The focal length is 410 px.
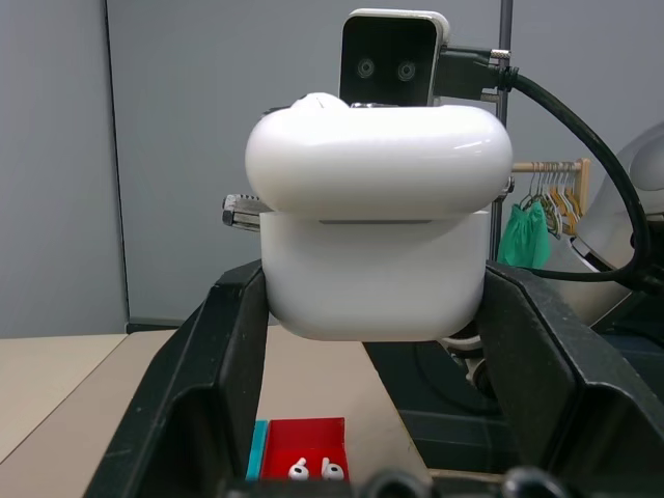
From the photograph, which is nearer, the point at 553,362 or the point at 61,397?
the point at 553,362

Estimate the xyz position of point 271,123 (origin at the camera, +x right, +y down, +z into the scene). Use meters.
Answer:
(-0.011, -0.023, 0.073)

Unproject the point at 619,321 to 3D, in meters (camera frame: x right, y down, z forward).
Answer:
(0.196, 0.048, 0.275)

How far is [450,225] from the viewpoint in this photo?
8.5 cm

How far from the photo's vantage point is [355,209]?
75 millimetres

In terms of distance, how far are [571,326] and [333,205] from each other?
0.04 metres

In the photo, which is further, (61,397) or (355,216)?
(61,397)

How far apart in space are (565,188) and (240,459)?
3.946ft

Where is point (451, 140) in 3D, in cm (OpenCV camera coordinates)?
(2.0, -1.9, 6.9)

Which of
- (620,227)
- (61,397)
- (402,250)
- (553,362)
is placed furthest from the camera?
(61,397)

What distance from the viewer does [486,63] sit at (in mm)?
159

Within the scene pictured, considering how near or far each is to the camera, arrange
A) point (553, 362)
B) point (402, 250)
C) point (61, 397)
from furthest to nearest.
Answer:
1. point (61, 397)
2. point (402, 250)
3. point (553, 362)

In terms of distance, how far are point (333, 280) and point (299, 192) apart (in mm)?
23

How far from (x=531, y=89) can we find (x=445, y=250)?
0.13m

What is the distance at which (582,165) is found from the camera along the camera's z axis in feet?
3.41

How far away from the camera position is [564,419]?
0.203 ft

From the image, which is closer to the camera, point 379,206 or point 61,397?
point 379,206

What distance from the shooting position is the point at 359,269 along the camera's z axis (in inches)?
3.43

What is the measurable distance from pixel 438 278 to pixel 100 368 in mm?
614

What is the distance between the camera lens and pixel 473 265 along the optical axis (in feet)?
0.29

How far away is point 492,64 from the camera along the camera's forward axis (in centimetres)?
15.9

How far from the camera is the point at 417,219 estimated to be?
0.08 meters

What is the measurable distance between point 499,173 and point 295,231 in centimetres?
4.1
